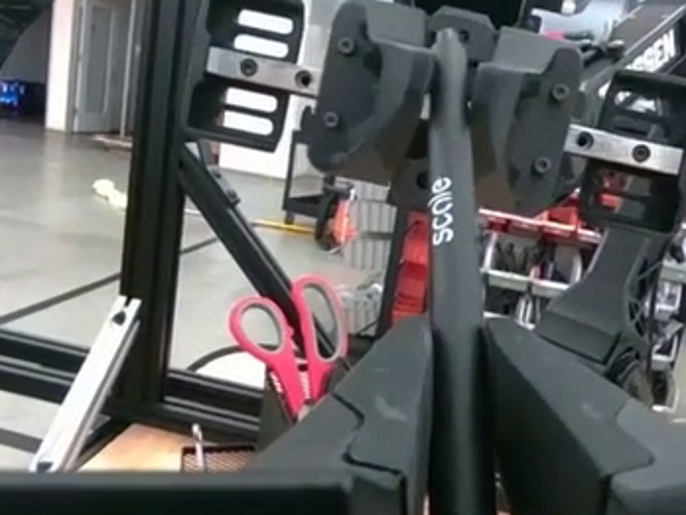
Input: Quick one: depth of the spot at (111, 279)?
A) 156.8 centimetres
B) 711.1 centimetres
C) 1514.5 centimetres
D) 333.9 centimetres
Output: D
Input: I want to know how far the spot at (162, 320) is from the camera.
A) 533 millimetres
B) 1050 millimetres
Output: A
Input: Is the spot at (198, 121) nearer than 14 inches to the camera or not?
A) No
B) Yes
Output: B
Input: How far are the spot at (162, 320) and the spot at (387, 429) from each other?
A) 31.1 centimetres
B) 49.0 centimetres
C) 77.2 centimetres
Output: B
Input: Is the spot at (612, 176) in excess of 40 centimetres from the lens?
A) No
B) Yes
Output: A
